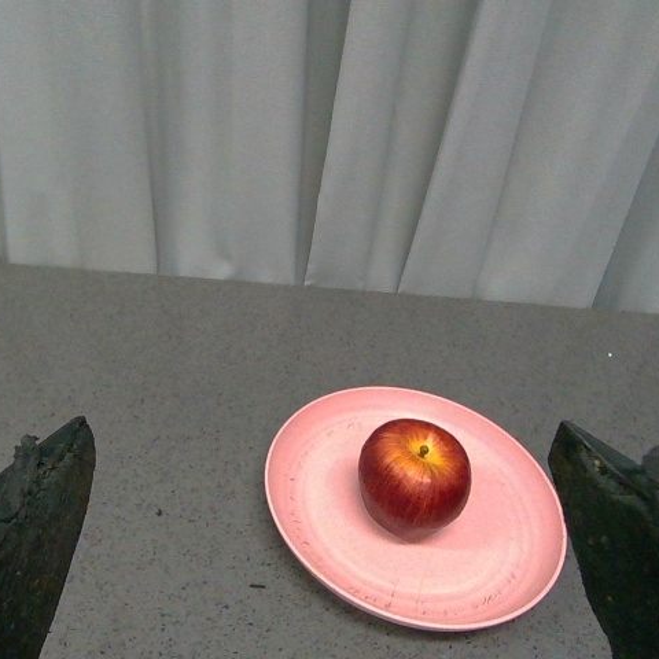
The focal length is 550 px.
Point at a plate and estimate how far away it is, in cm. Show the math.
Pixel: (482, 570)
Edges: (274, 438), (555, 579)
Size in pixels = sqrt((555 - 274)^2 + (579 - 438)^2) = 314 px
Physical size ≈ 22.0 cm
Distance = focal length * physical size / size in pixels = 550 * 22.0 / 314 = 38.5 cm
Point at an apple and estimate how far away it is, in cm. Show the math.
Pixel: (415, 470)
Edges: (414, 419), (414, 540)
Size in pixels = 540 - 419 = 121 px
Physical size ≈ 8.5 cm
Distance = focal length * physical size / size in pixels = 550 * 8.5 / 121 = 38.6 cm
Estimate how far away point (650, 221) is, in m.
0.69
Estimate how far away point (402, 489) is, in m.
0.37
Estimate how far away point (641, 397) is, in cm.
58.4
